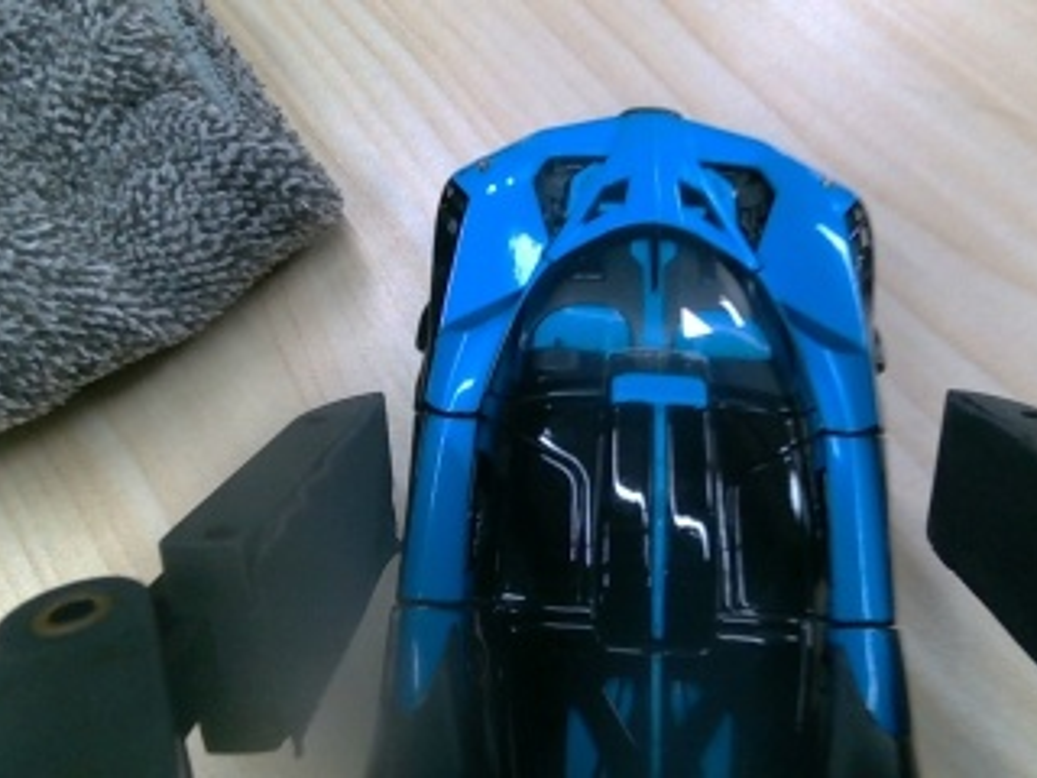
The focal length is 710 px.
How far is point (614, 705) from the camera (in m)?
0.065
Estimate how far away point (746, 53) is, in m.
0.150
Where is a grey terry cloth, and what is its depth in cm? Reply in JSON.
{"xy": [121, 186], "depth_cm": 11.1}
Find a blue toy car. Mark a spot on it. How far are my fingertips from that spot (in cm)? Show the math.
Where the fingertips would meet: at (654, 429), depth ≈ 11.2 cm
Blue toy car: at (643, 633), depth ≈ 6.5 cm
Ahead = object depth - fingertip depth = 6.5 - 11.2 = -4.7 cm
Right of the fingertips ≈ -0.5 cm
Down from the fingertips ≈ 1.6 cm
Straight-line distance = sqrt(ahead^2 + right^2 + down^2) = sqrt((-4.7)^2 + (-0.5)^2 + 1.6^2) = 5.0 cm
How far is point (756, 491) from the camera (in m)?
0.082
